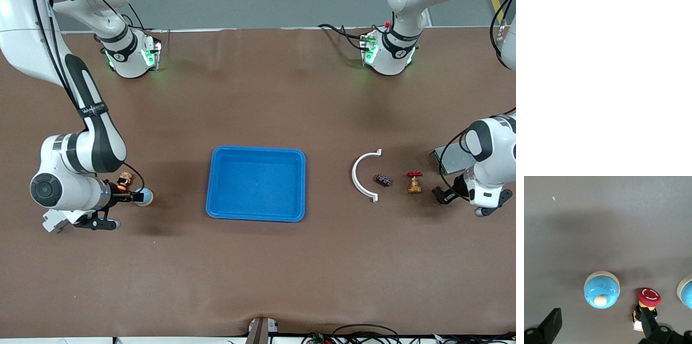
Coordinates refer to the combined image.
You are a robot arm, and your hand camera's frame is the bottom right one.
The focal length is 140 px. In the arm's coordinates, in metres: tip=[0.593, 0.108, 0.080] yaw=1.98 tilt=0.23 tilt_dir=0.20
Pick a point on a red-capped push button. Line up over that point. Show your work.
Red-capped push button: pixel (649, 296)
Going straight down, the gripper lands at: (604, 287)
Offset right in the picture ≈ 0.075 m
Offset up in the picture ≈ -0.024 m
Picture right, in the arm's axes = (cos(yaw), sin(yaw)) = (cos(1.98), sin(1.98)) = (-0.398, 0.917)
Picture up, in the arm's axes = (-sin(yaw), cos(yaw)) = (-0.917, -0.398)
Move = offset right × picture right + offset up × picture up = 0.075 × (-0.398, 0.917) + (-0.024) × (-0.917, -0.398) = (-0.008, 0.078) m
Target = tip + move = (0.593, 0.108) + (-0.008, 0.078) = (0.585, 0.186) m
Length of the move = √((-0.008)² + 0.078²) = 0.078 m
Lined up before the move (within 0.02 m)? 0.078 ≥ 0.02, so no
